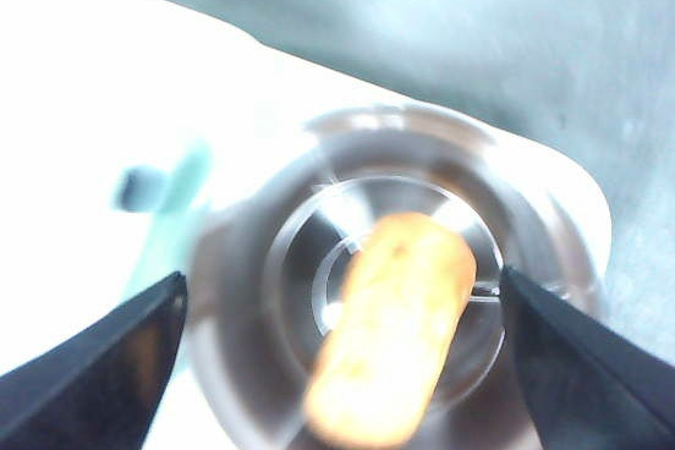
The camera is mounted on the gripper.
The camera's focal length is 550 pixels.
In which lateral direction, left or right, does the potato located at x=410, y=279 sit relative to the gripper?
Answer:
right
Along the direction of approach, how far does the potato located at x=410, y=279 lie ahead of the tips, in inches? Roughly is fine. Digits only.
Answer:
2
